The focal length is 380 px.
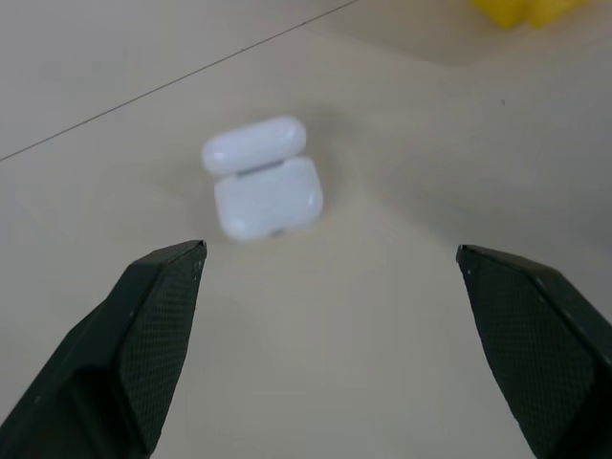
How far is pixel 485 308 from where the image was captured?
0.288 ft

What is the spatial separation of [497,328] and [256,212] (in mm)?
133

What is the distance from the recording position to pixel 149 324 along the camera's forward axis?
6.6 cm

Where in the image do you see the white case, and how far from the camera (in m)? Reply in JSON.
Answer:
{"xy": [263, 182], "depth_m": 0.196}

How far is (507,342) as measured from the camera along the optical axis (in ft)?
0.253

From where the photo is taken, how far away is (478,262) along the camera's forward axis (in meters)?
0.092

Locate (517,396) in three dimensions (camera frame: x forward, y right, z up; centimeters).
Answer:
(7.4, 4.3, -3.3)

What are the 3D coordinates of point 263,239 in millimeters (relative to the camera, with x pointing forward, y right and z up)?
(196, -21, -4)

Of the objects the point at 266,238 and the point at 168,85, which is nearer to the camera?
the point at 266,238

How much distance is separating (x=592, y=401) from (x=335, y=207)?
0.150 m

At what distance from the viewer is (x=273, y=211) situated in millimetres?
192

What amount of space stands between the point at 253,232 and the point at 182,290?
0.346 feet

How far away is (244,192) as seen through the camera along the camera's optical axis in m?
0.195

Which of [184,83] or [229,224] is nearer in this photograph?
[229,224]

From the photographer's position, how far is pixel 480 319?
0.299 ft

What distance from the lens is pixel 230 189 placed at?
19.6 cm

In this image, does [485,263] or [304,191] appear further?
[304,191]
